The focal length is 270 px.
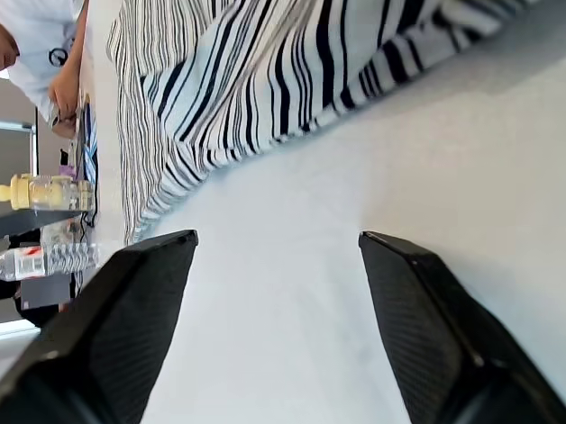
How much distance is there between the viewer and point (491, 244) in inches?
3.15

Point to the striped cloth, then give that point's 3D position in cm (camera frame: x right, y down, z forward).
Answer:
(266, 77), at (-0.8, -6.4, 13.5)

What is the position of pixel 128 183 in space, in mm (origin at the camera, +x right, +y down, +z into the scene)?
(-213, -39, 382)

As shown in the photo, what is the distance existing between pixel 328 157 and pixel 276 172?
0.038 metres

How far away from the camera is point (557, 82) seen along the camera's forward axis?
0.070 m

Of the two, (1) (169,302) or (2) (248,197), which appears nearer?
(1) (169,302)

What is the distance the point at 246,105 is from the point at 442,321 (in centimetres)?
13.7

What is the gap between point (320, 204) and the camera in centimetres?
12.7

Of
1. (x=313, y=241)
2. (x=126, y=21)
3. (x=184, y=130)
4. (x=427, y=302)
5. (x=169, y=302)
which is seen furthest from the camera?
(x=126, y=21)

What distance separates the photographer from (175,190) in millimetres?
252

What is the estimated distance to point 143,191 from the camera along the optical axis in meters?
0.327

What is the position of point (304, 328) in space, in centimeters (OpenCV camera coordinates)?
(1.1, 5.9, 13.6)

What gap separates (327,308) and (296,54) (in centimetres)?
11.0

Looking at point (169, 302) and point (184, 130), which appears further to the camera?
point (184, 130)

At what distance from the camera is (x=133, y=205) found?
36.2 cm

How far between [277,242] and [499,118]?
0.109 metres

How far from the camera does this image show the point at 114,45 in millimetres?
443

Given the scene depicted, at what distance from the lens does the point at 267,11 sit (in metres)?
0.140
